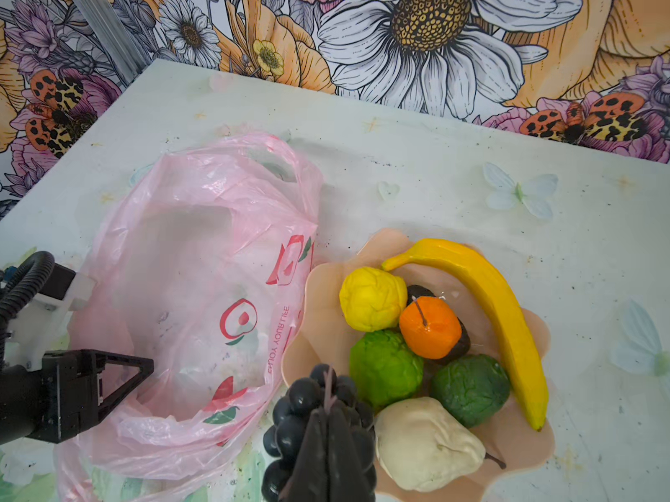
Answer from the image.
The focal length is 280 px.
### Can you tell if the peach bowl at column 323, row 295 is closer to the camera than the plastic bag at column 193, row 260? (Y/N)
Y

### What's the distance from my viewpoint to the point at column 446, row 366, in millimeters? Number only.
269

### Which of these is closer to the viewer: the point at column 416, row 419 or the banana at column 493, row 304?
point at column 416, row 419

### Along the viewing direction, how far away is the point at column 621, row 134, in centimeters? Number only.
44.4

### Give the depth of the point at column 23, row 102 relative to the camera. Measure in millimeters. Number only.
505

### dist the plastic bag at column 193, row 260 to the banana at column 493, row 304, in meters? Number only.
0.380

